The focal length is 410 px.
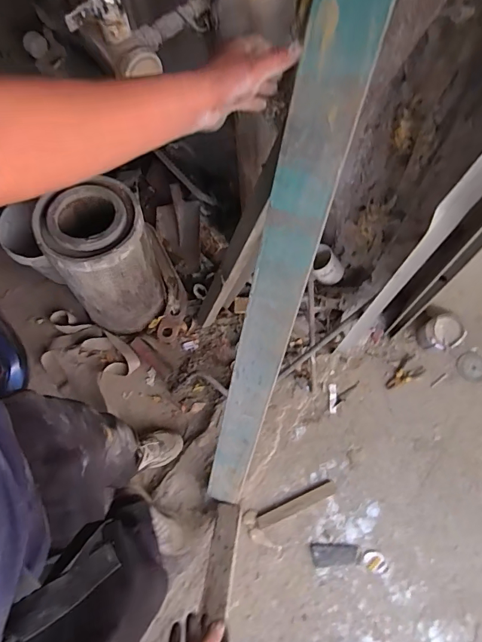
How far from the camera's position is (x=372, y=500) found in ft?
4.169

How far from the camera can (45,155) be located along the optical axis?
1.182 ft

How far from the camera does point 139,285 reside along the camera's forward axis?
126.6 centimetres

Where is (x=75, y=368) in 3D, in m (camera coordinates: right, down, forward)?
(-0.595, 0.171, 1.462)

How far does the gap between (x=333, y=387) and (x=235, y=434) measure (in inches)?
18.21

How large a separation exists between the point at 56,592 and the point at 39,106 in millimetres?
452

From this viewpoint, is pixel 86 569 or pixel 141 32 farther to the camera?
pixel 141 32

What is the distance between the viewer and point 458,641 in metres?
1.154

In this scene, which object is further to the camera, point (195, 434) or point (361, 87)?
point (195, 434)

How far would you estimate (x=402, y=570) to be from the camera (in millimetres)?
1214

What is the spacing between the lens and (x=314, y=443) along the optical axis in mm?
1333

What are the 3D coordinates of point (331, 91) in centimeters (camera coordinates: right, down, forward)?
(12.4, -31.5, 55.8)

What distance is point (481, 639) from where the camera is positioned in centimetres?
115.5

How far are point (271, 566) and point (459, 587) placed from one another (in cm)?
55.3

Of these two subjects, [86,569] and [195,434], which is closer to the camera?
[86,569]

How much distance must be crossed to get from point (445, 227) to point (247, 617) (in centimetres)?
117.8

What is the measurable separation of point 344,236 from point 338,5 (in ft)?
2.944

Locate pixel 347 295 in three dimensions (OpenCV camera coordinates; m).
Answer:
(0.364, -0.087, 1.387)

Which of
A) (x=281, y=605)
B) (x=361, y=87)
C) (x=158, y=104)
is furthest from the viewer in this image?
(x=281, y=605)

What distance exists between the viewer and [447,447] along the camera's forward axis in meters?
1.294

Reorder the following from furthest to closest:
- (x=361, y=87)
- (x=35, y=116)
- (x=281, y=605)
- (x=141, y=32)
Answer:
(x=281, y=605), (x=141, y=32), (x=361, y=87), (x=35, y=116)

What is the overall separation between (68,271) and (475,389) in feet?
4.328

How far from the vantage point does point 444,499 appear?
4.131ft
